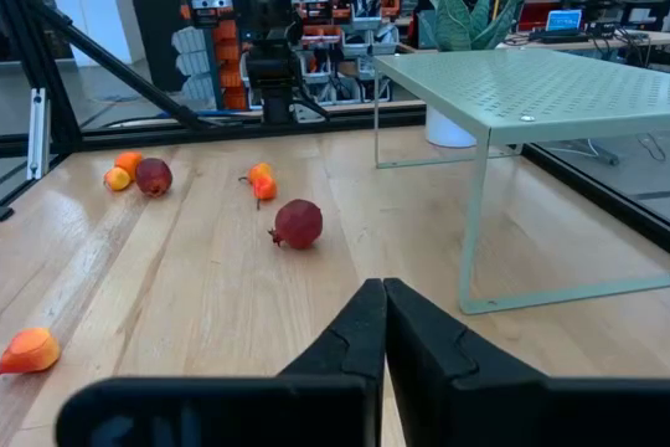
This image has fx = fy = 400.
the orange toy fruit at (30, 355) in-plane end effector correction - 23 centimetres to the left and 13 centimetres down.
end effector to the orange toy fruit at (30, 355) axial - 13 centimetres.
